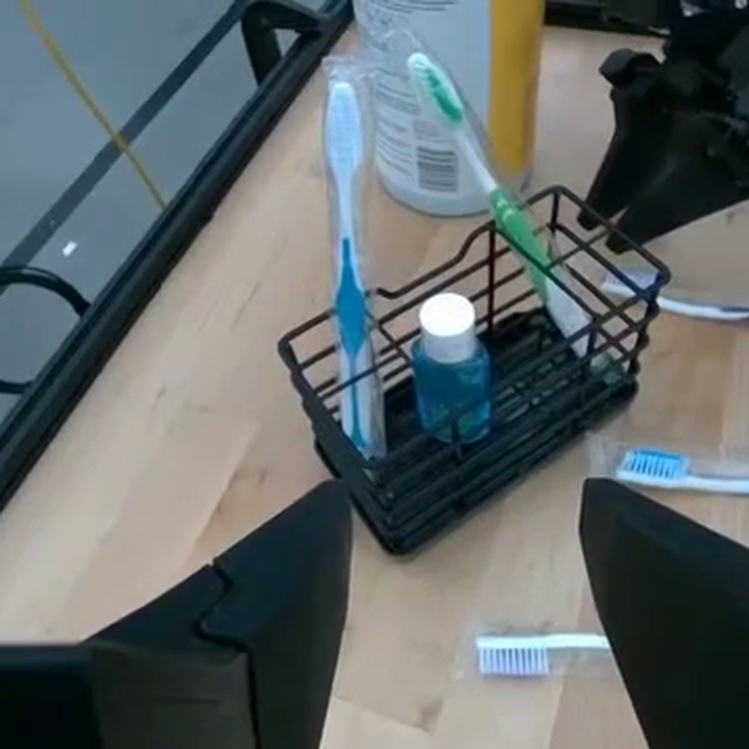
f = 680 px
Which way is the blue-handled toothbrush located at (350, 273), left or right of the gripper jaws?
left
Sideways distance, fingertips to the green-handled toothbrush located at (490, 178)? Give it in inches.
Best guess: 1.0 in to the right.
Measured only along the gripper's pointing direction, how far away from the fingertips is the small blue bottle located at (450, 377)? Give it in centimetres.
17.7 cm along the approach axis.
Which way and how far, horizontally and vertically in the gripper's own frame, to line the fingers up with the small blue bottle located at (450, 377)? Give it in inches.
You'd move 0.4 in to the right and 1.6 in down.
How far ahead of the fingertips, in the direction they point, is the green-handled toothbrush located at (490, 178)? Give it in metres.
Something like 0.200 m.
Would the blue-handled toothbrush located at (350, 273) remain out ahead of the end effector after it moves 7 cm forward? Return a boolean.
true
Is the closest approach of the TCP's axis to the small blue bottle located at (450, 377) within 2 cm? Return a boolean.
false
